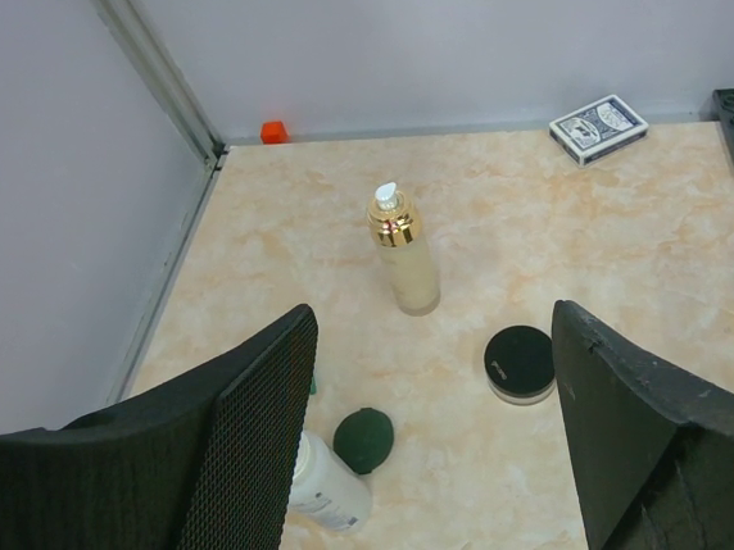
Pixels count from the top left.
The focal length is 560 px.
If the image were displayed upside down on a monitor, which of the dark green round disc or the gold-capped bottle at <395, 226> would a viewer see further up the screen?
the dark green round disc
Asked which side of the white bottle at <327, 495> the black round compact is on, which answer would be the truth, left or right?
right
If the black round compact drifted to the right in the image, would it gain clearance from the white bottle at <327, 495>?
yes
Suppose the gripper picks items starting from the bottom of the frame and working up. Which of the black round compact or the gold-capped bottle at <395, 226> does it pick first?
the black round compact
